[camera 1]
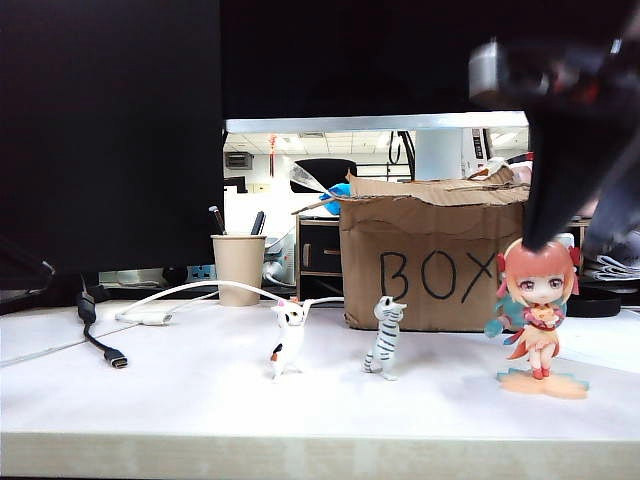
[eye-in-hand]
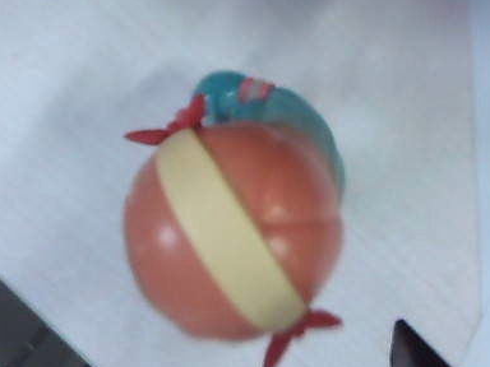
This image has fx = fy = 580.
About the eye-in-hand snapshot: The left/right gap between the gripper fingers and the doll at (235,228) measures 0.010 m to the right.
